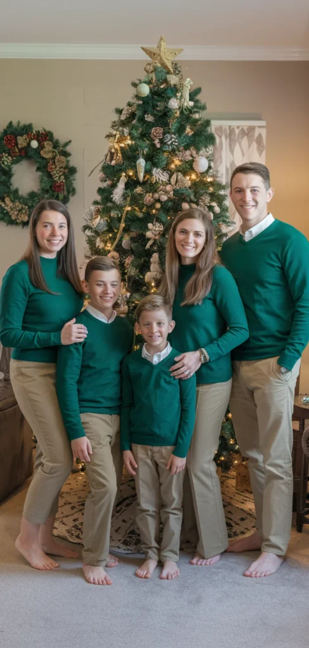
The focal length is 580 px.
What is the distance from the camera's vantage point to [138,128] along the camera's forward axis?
2.85 metres

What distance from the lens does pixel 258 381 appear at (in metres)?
2.43

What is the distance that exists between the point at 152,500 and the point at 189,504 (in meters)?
0.26

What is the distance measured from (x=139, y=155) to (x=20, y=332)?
1.10 meters

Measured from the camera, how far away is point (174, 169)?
2834 mm

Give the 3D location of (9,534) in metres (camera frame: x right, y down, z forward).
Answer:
(-0.69, 1.01, 2.77)

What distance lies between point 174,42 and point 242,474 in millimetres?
3466

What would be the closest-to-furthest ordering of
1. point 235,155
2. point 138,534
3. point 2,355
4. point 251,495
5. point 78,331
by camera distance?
point 78,331 → point 138,534 → point 251,495 → point 2,355 → point 235,155

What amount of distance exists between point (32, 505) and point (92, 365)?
0.63 m

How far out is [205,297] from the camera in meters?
2.40

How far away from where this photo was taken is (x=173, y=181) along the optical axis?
9.16 feet

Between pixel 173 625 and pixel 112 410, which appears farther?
pixel 112 410

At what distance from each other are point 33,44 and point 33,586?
4.20 m

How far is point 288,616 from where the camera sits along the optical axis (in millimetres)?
2049

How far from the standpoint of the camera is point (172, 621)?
6.61 ft

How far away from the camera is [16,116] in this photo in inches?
191

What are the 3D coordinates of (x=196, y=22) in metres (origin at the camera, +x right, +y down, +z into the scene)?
(0.31, -2.25, 4.30)

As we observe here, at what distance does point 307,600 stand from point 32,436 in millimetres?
2082

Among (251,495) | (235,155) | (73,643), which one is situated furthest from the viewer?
(235,155)

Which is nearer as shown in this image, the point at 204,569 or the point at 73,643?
the point at 73,643

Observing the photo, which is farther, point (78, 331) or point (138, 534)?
point (138, 534)

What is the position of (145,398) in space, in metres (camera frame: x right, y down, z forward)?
(-0.03, 0.31, 2.35)

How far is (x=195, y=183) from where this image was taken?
2.85 m
